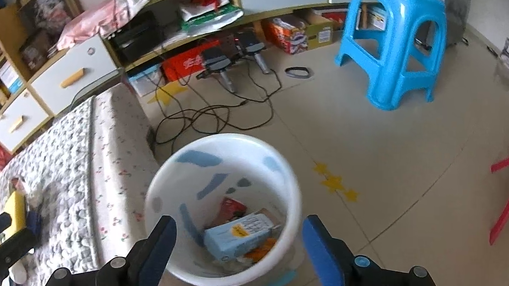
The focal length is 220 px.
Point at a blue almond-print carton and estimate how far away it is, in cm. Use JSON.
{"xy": [227, 241], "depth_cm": 30.0}
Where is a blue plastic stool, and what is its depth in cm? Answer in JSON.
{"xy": [385, 74], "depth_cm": 57.9}
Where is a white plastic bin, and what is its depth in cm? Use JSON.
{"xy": [241, 168], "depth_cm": 32.8}
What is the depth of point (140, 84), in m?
0.835
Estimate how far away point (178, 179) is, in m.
0.296
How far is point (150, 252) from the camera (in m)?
0.077
